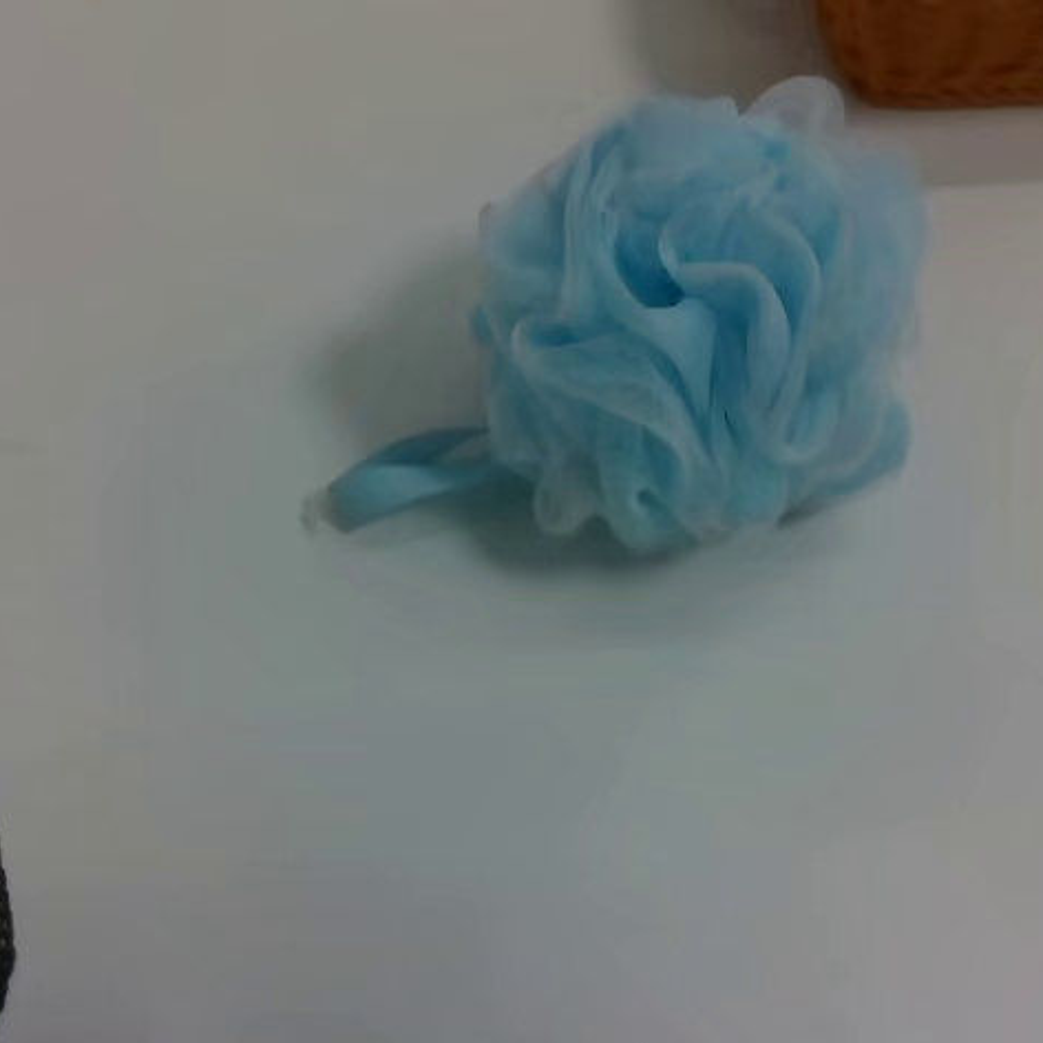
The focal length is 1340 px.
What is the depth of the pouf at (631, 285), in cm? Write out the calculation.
Real size ≈ 12.1 cm
Opposite edges: (611, 533), (646, 101)
Size in pixels = √((646 - 611)² + (533 - 101)²) = 433 px
Distance = focal length × real size / size in pixels = 1340 × 12.1 / 433 = 37.4 cm
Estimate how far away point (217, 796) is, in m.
0.378
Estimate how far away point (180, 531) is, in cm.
42.7
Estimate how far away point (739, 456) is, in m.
0.367
